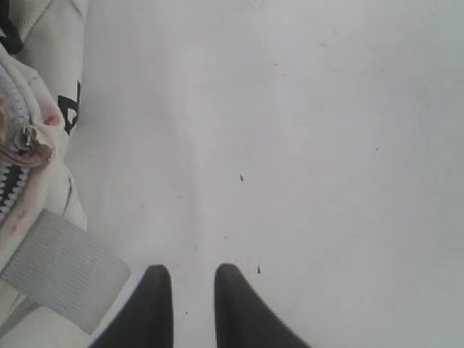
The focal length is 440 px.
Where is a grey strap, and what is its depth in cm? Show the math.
Position in the image: (60, 267)
Edges: (22, 242), (112, 301)
Size in pixels = sqrt((112 - 22)**2 + (301 - 242)**2) = 108 px
Real size ~ 5.3 cm
Depth = focal length * real size / size in pixels = 440 * 5.3 / 108 = 21.6 cm
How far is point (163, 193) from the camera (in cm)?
27.0
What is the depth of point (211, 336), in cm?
27.0
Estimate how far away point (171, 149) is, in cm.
26.7
